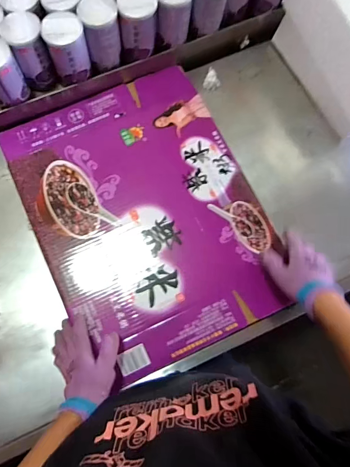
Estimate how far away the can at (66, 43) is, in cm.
58.1
